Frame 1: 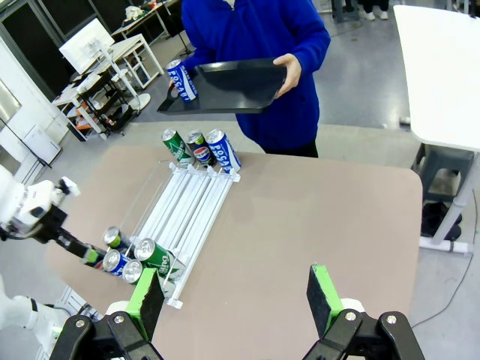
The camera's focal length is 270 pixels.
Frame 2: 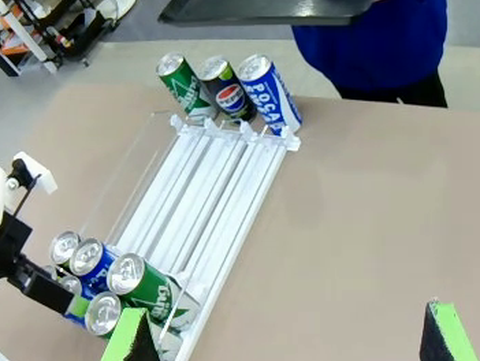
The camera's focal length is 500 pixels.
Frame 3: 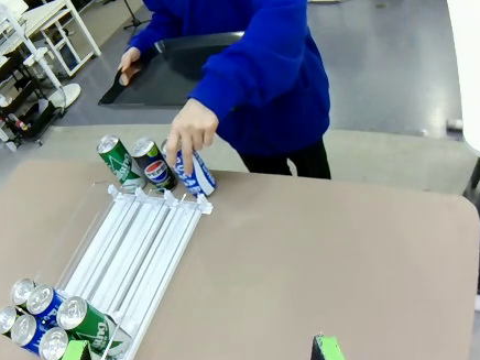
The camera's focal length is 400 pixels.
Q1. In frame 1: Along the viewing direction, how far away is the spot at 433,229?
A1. roughly 1.206 m

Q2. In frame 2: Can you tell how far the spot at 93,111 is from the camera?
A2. roughly 1.043 m

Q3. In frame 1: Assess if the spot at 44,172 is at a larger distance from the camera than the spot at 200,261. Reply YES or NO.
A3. YES

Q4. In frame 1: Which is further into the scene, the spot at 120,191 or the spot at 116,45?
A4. the spot at 116,45

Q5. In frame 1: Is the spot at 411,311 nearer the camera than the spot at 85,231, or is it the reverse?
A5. the spot at 85,231

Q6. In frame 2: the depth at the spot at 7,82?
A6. roughly 3.315 m

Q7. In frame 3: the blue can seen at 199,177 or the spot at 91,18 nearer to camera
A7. the blue can seen at 199,177

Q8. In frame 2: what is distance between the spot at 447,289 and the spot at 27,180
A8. roughly 0.477 m

